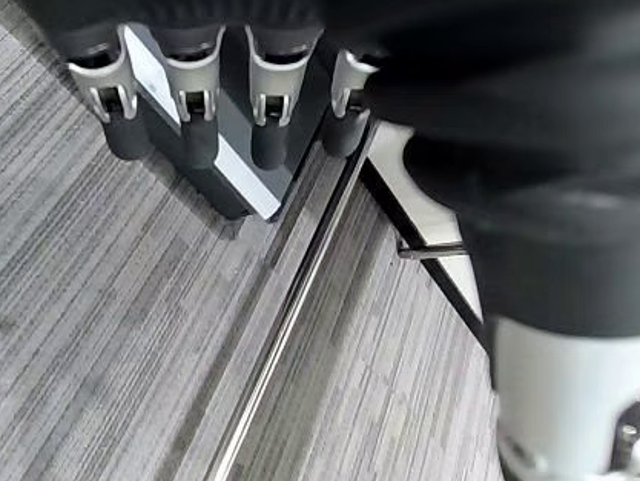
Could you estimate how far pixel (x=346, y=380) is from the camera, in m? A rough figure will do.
About 1.09 m

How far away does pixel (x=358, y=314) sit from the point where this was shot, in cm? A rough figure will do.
About 115 cm

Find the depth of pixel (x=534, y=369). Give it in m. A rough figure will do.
About 0.06 m

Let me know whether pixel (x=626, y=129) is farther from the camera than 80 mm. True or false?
False

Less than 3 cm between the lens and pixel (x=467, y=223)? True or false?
False

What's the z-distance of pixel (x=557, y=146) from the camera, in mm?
About 50 mm

